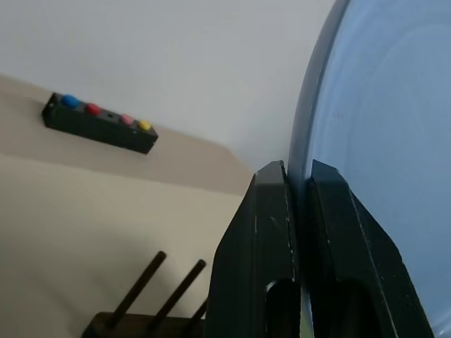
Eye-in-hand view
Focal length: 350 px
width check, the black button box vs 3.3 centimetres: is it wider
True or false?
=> true
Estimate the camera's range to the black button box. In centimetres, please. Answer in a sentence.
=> The black button box sits 51.9 centimetres from the camera.
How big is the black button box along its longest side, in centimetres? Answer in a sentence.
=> Judging from the image, the black button box is about 17.0 centimetres long.
